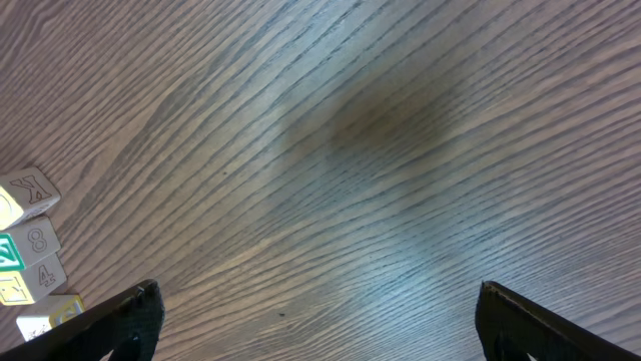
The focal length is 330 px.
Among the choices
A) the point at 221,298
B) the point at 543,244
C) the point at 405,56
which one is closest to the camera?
the point at 405,56

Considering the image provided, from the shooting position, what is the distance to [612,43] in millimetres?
175

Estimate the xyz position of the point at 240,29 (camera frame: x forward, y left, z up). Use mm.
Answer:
(197, 47, 91)

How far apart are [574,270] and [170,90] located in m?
0.296

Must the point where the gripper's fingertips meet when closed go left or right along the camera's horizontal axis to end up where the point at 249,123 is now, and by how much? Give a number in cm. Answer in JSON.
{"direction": "left", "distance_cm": 4.4}

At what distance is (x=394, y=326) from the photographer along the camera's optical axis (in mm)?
250

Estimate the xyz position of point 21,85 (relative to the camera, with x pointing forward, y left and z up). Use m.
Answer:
(0.227, 0.209, 0.066)

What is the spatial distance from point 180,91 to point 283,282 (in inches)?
6.13

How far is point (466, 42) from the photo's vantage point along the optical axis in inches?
7.22

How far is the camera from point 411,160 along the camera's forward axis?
20.8cm

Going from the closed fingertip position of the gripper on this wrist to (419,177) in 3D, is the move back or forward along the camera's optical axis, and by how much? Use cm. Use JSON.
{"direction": "forward", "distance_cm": 11.7}

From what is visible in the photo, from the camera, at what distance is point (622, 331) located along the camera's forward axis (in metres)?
0.227

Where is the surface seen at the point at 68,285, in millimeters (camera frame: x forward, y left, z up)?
(280, 217, -92)

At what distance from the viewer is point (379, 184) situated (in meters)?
0.216

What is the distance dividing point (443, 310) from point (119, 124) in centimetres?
27.0

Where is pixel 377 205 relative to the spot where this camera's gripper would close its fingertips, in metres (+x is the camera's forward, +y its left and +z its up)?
(0.126, -0.041, 0.017)

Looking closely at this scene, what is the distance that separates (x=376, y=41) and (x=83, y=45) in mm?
190

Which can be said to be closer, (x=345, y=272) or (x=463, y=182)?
(x=463, y=182)

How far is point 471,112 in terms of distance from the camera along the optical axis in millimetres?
195

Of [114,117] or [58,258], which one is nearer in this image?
[114,117]

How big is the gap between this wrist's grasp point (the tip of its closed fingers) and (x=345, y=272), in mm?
151

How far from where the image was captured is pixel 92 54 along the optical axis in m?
0.213

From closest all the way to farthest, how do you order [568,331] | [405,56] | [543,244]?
[568,331] < [405,56] < [543,244]

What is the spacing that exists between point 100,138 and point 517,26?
278 mm

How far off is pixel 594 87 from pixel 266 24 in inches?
7.56

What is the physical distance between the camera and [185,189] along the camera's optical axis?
0.236m
